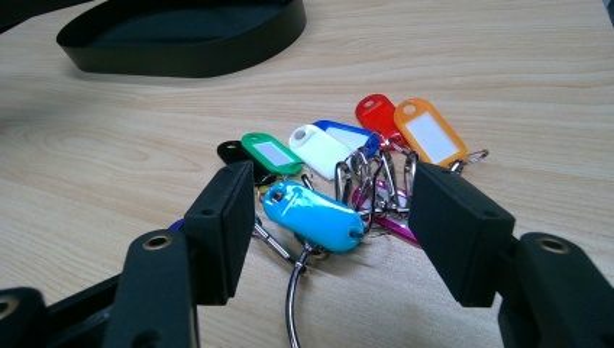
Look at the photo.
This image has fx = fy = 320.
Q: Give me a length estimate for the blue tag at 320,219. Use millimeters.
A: 48 mm
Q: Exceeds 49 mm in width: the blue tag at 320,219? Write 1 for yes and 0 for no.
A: 0
